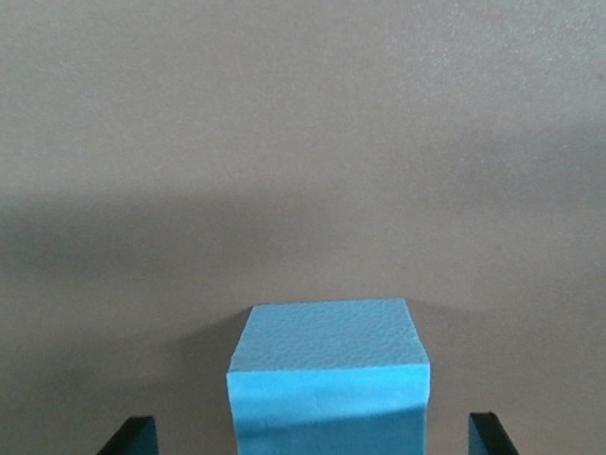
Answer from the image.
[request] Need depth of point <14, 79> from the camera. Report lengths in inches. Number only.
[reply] 7.8
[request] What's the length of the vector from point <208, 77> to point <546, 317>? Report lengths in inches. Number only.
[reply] 6.3
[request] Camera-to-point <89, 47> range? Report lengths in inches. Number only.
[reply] 7.7
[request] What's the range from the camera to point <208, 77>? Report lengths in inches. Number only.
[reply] 7.7
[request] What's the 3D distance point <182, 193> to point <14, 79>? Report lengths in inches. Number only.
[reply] 2.8
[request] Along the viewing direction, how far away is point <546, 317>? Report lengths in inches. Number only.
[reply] 8.0
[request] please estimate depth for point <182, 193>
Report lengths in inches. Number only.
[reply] 8.0
